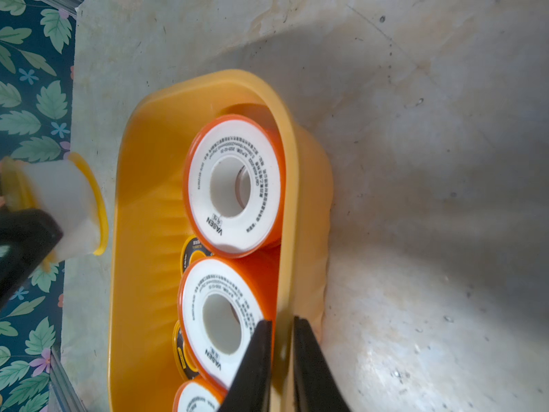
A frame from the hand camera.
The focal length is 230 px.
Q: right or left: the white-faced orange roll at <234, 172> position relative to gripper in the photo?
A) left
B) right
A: A) left
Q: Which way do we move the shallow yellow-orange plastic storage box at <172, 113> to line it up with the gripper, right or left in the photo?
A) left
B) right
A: B) right
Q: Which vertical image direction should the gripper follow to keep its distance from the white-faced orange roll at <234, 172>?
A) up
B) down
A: B) down
